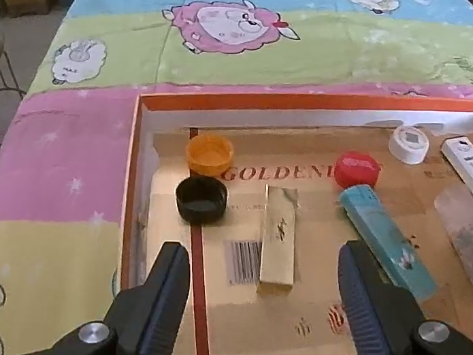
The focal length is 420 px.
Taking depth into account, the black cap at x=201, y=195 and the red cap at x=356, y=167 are 10.3 cm apart.
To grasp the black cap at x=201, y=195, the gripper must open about 2.9 cm.
